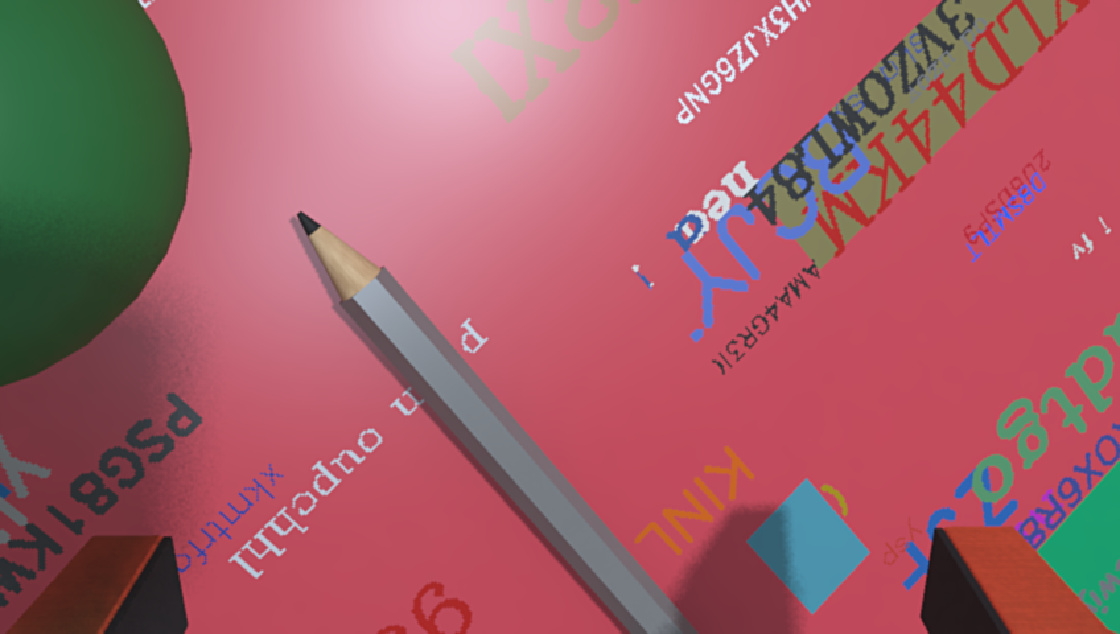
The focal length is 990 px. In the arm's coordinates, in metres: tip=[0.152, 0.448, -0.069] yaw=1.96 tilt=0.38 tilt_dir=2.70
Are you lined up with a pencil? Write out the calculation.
Pencil: at (493, 436)
Spot straight below the gripper: (503, 507)
Error right in the picture ~ -0.003 m
Error up in the picture ~ 0.014 m
Picture right, in the arm's axes = (cos(yaw), sin(yaw)) = (cos(1.96), sin(1.96)) = (-0.379, 0.925)
Picture up, in the arm's axes = (-sin(yaw), cos(yaw)) = (-0.925, -0.379)
Move = error right * picture right + error up * picture up = -0.003 * (-0.379, 0.925) + 0.014 * (-0.925, -0.379) = (-0.012, -0.008) m
New position = tip + move = (0.152, 0.448) + (-0.012, -0.008) = (0.140, 0.440) m
Distance to move = sqrt((-0.012)**2 + (-0.008)**2) = 0.014 m
Lined up (within 0.02 m)? 0.014 < 0.02, so yes
